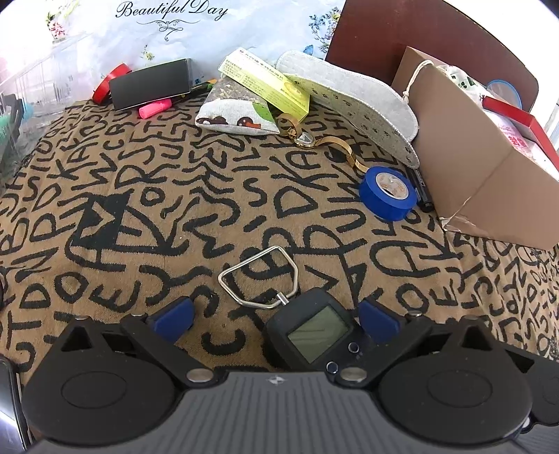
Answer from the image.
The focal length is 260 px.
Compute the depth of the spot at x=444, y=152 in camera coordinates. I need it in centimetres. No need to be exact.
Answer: Estimated at 22 centimeters.
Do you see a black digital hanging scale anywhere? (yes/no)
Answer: Yes.
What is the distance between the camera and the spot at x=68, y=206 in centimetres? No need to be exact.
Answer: The camera is 17 centimeters from the spot at x=68, y=206.
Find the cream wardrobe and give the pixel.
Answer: I can't spot any cream wardrobe.
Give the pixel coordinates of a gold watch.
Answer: x=307, y=140
